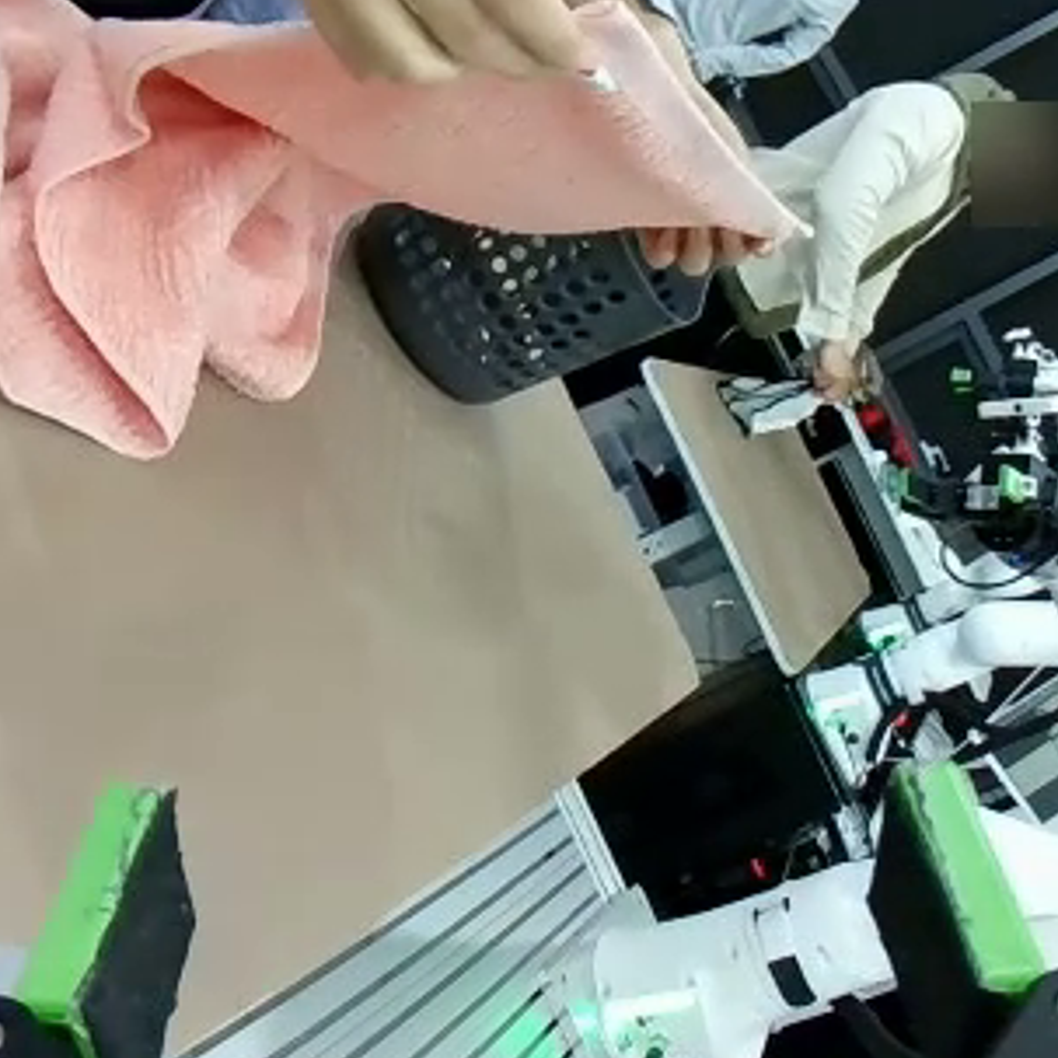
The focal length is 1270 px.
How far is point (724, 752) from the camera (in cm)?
217.2
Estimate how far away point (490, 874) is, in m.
1.002
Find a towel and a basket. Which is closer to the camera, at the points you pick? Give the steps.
Towel: at (116, 197), depth ~ 63.2 cm
Basket: at (490, 312), depth ~ 94.4 cm
Comparison: 63.2 < 94.4
Closer to the camera: towel
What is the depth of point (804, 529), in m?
2.657
